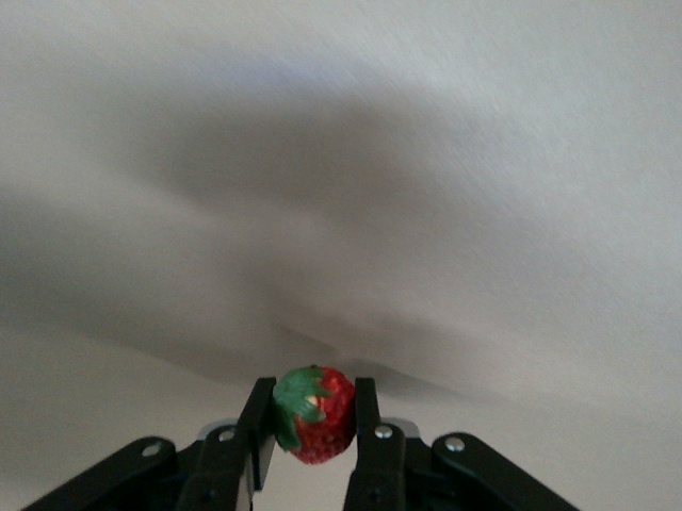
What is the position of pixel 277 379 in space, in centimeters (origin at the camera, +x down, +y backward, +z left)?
(5.0, -16.8, 2.7)

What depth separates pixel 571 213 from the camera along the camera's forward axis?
0.143 metres

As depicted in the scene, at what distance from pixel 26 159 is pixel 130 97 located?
4.7 centimetres

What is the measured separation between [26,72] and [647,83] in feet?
0.673

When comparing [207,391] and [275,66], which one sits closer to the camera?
[275,66]

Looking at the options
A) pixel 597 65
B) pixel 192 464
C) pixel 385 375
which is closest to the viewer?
pixel 192 464

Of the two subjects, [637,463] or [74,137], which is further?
[637,463]

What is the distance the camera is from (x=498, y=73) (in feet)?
0.433

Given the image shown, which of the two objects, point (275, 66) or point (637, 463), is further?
point (637, 463)

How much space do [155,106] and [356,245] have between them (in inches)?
3.32

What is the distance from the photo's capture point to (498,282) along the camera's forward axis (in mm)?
152

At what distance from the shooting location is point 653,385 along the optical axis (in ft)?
0.526

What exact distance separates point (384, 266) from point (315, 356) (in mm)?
46

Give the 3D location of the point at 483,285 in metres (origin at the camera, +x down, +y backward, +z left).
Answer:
(0.011, -0.152, -0.052)

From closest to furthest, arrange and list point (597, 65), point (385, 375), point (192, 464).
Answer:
point (192, 464)
point (597, 65)
point (385, 375)

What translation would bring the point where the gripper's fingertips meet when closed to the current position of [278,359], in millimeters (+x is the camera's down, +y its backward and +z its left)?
(-19, -2, 15)

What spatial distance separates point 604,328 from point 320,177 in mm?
121

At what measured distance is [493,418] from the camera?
0.552 ft

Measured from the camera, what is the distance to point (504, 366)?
16.1cm

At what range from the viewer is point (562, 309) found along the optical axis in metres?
0.153

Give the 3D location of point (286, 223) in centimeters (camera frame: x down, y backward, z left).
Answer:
(-1.2, -14.9, 2.1)

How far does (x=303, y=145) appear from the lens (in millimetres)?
141

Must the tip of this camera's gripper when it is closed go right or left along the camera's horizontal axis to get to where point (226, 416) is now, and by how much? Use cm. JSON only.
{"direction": "left", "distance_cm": 3.9}

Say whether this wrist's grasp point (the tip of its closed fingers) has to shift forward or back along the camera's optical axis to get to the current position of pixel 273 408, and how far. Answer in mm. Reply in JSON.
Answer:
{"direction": "back", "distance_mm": 28}

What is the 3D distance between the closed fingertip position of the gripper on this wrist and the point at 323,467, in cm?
3.6

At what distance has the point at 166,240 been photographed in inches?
6.04
